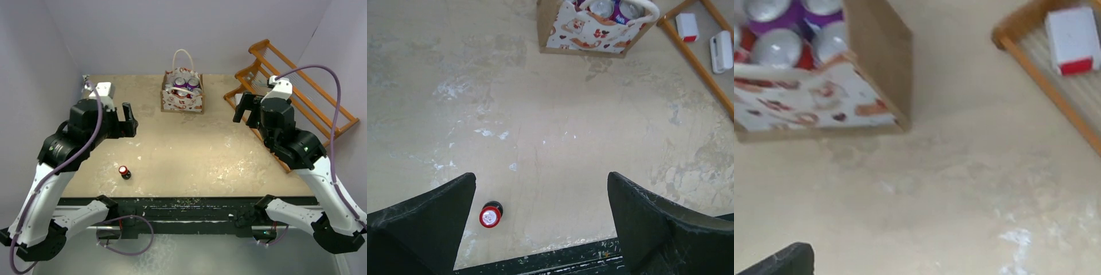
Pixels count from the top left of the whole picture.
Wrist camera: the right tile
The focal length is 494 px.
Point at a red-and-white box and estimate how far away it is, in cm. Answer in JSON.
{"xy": [1072, 38], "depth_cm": 54.8}
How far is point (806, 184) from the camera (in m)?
0.575
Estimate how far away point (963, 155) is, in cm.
55.1
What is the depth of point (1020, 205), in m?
0.522
